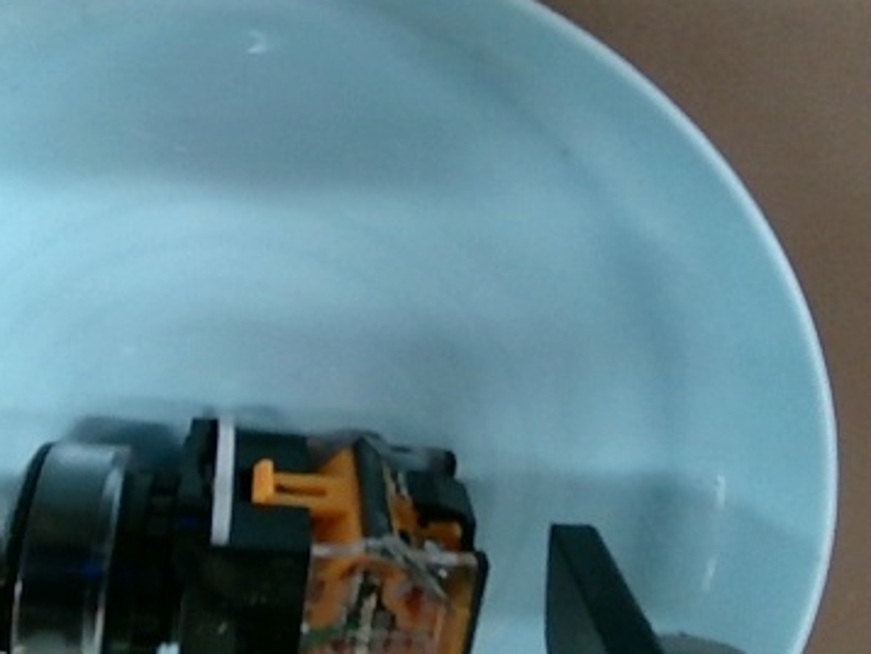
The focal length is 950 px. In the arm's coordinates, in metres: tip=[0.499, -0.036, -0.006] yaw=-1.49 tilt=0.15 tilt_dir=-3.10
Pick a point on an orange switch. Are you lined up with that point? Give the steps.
Orange switch: at (291, 577)
Where the gripper would land: (283, 547)
Gap right in the picture ≈ 0.003 m
Gap up in the picture ≈ 0.018 m (as if seen from straight overhead; perspective puts the point's pixel below the landing spot)
Picture right, in the arm's axes = (cos(yaw), sin(yaw)) = (cos(-1.49), sin(-1.49)) = (0.081, -0.997)
Picture up, in the arm's axes = (-sin(yaw), cos(yaw)) = (0.997, 0.081)
Move = gap right · picture right + gap up · picture up = 0.003 · (0.081, -0.997) + 0.018 · (0.997, 0.081) = (0.018, -0.002) m
Goal = tip + move = (0.499, -0.036) + (0.018, -0.002) = (0.517, -0.038) m
Length of the move = √(0.018² + (-0.002)²) = 0.018 m
Lined up (within 0.02 m)? 0.018 < 0.02, so yes
